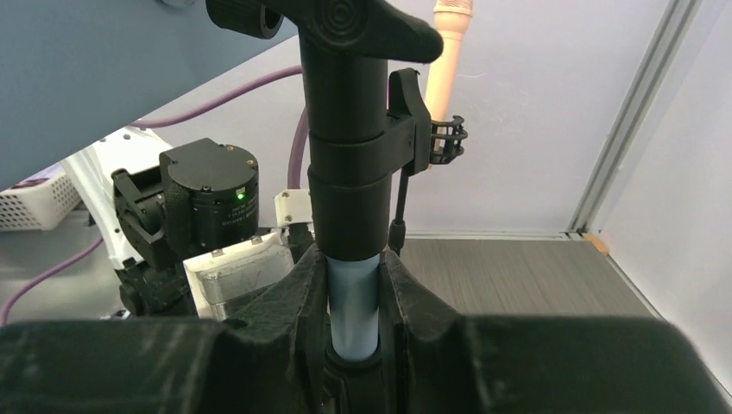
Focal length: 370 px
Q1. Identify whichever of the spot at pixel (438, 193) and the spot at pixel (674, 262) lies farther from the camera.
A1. The spot at pixel (438, 193)

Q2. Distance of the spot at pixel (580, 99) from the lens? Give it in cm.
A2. About 67.4cm

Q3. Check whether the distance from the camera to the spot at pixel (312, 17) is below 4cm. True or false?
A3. False

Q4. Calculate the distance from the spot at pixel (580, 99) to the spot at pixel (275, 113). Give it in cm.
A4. About 55.6cm

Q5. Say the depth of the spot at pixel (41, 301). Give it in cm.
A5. About 57.8cm

